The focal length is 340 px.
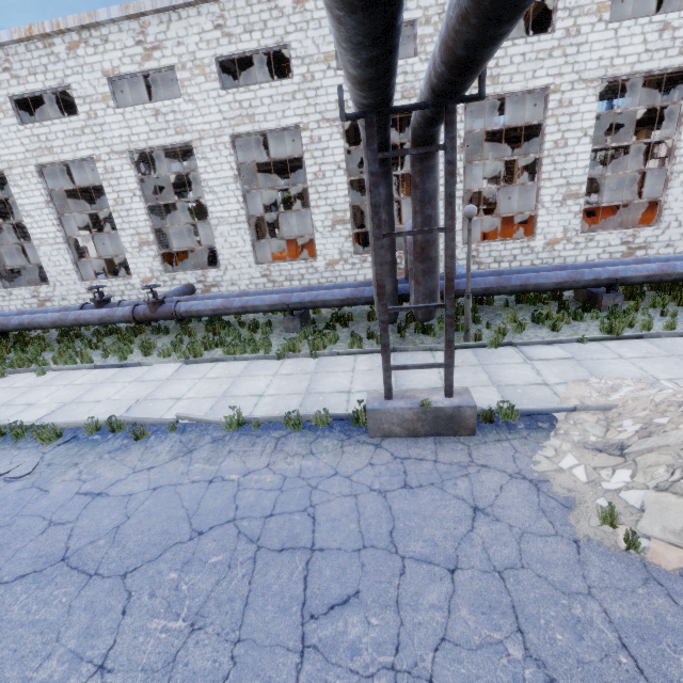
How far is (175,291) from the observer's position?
14734mm

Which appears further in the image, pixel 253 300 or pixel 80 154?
pixel 80 154

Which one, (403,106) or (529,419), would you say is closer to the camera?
(403,106)

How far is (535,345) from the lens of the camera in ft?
28.3

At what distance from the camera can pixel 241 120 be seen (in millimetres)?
13352

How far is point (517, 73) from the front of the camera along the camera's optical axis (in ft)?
39.0

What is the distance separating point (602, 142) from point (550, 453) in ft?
182

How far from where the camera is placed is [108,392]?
875cm

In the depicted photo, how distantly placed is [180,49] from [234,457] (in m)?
15.2

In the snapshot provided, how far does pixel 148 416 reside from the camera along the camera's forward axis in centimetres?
737

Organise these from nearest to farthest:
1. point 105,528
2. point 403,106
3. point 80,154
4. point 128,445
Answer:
point 403,106
point 105,528
point 128,445
point 80,154

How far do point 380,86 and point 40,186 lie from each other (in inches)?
731

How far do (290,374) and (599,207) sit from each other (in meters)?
17.0

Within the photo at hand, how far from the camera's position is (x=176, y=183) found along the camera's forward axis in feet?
102

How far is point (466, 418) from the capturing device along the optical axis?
551cm

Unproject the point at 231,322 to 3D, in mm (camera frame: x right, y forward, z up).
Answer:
(-4392, 13578, 743)

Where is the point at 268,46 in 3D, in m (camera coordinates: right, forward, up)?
(-2.65, 12.39, 10.71)

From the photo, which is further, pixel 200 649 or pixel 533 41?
pixel 533 41

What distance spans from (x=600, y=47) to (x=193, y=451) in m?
17.2

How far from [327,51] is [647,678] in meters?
16.4

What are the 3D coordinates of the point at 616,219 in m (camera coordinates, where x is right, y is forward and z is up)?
(12.65, 15.73, 5.63)

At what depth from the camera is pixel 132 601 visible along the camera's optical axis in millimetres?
3701

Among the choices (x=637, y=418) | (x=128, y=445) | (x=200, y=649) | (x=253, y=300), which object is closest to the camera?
(x=200, y=649)
